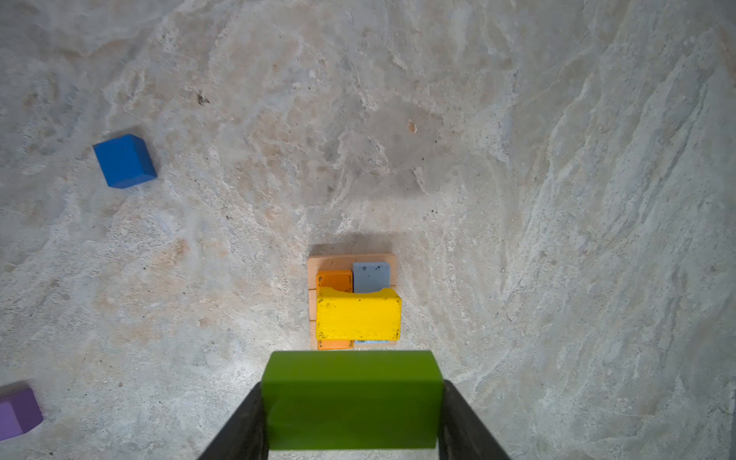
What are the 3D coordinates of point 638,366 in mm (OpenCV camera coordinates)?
(276, 131, 273)

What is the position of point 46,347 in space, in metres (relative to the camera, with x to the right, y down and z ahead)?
(-0.270, 0.091, 0.197)

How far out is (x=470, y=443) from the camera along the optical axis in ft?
0.211

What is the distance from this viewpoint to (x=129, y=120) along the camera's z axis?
8.05 inches

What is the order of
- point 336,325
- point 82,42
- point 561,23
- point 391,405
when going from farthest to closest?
point 561,23, point 82,42, point 336,325, point 391,405

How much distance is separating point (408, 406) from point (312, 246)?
0.159 metres

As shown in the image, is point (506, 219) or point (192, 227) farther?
point (506, 219)

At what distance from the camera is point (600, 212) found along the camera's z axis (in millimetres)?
262

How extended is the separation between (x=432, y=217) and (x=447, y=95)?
0.101 metres

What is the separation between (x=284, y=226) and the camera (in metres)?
0.222

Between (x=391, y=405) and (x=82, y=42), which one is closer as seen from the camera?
(x=391, y=405)

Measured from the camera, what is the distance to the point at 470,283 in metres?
0.246

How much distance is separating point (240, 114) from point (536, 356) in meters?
0.343

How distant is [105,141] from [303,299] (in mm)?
199

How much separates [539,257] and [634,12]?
22.1 cm

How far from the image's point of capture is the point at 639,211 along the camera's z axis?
0.268 meters

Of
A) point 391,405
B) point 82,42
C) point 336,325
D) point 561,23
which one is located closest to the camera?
point 391,405

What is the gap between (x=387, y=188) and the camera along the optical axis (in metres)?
0.234

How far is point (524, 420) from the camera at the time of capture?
0.844ft

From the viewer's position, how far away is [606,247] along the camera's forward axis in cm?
26.4

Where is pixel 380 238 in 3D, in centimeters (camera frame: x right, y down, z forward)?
(1.0, 0.9, 23.4)

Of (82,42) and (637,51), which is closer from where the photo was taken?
(82,42)

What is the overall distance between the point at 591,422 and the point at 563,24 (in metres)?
0.358
